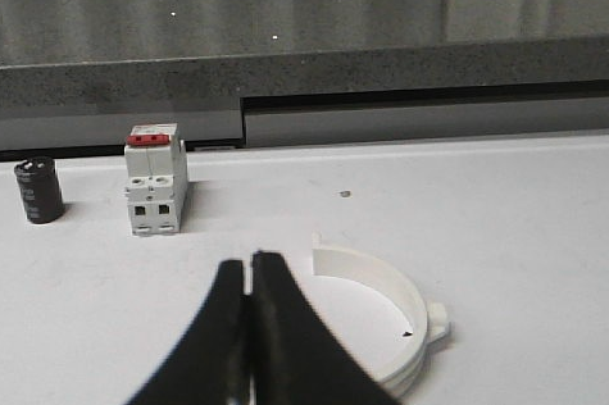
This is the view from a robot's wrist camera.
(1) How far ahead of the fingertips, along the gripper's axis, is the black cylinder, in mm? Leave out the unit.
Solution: 346
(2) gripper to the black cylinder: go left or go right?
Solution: left
